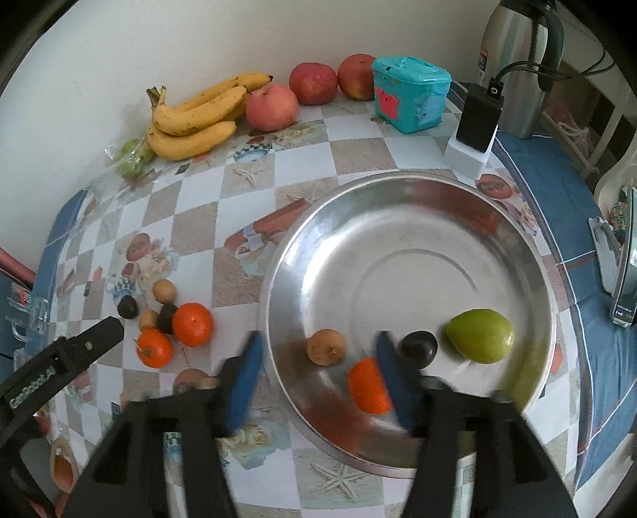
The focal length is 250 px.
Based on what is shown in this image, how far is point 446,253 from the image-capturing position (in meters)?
0.19

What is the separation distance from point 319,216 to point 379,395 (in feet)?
0.45

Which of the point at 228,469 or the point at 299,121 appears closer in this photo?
the point at 228,469

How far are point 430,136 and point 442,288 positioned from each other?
0.20m

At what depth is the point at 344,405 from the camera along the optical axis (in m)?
0.16

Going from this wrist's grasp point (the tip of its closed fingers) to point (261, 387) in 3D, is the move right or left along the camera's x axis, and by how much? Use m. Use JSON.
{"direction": "left", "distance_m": 0.045}

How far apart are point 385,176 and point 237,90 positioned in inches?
9.75

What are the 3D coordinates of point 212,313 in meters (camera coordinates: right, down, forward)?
(-0.095, 0.036, 0.205)

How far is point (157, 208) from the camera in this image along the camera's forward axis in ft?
0.90

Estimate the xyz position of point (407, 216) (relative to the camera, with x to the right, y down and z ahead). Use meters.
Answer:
(0.081, -0.052, 0.204)

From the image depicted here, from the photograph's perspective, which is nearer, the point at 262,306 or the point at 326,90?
the point at 262,306

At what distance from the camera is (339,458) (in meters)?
0.12

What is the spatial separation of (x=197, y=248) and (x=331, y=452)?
22.2 cm

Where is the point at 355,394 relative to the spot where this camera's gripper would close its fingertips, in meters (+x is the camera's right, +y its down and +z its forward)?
(0.023, 0.038, 0.009)

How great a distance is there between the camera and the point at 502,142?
0.23 metres

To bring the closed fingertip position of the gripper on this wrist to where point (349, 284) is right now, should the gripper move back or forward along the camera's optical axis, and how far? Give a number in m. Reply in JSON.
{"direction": "forward", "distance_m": 0.065}

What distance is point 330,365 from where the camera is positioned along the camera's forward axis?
172 millimetres

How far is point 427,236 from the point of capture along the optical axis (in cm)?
19.8

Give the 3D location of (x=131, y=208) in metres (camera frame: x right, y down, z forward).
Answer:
(-0.287, -0.102, 0.289)

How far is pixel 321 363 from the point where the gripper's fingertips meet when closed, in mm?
39

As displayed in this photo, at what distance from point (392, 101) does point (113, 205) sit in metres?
0.47

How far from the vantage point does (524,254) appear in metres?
0.15

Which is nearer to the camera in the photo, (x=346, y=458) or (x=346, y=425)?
(x=346, y=458)

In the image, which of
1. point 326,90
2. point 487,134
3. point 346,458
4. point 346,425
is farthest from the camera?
point 326,90

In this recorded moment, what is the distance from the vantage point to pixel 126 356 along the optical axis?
0.20 meters

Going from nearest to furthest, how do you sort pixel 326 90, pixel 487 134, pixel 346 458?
1. pixel 346 458
2. pixel 487 134
3. pixel 326 90

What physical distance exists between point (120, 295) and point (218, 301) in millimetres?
160
